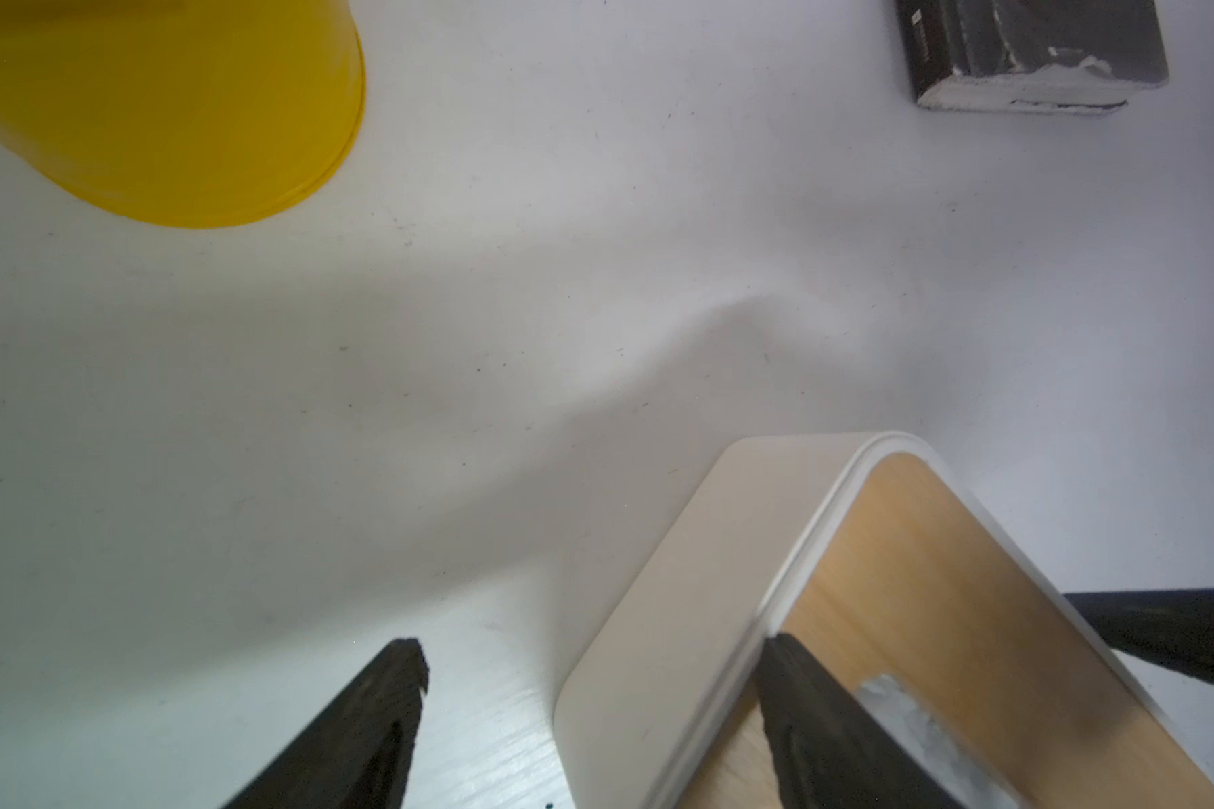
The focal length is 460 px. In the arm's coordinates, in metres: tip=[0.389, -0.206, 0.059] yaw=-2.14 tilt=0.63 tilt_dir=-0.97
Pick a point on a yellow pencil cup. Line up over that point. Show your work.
Yellow pencil cup: at (184, 108)
Going straight down, the gripper lands at: (549, 588)
Error right in the picture: about -0.082 m
Error up in the picture: about 0.103 m
Picture right, in the arm's axes = (cos(yaw), sin(yaw)) = (cos(-2.14), sin(-2.14)) = (-0.539, -0.842)
Picture up, in the arm's axes = (-sin(yaw), cos(yaw)) = (0.842, -0.539)
Move = error right * picture right + error up * picture up = -0.082 * (-0.539, -0.842) + 0.103 * (0.842, -0.539) = (0.131, 0.014) m
Goal = tip + move = (0.389, -0.206) + (0.131, 0.014) = (0.520, -0.192) m
Distance to move = sqrt(0.131^2 + 0.014^2) = 0.132 m
Lined up before the move (within 0.02 m)? 0.132 >= 0.02, so no
